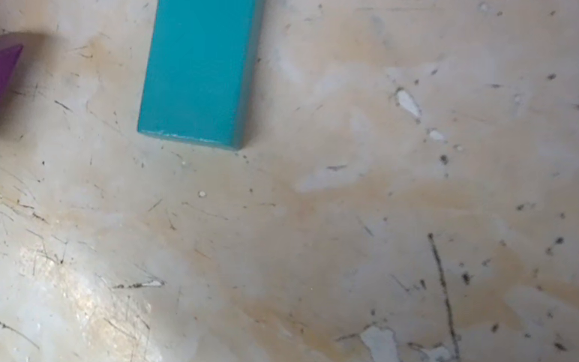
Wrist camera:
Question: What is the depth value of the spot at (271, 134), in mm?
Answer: The camera is 162 mm from the spot at (271, 134).

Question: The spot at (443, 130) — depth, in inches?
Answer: I'd estimate 6 in.

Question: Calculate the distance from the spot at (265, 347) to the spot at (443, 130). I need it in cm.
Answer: I'd say 8 cm.

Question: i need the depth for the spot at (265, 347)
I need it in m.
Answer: 0.16 m from the camera.

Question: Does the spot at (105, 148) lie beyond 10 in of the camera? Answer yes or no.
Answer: no

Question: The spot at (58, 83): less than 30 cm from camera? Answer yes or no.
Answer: yes

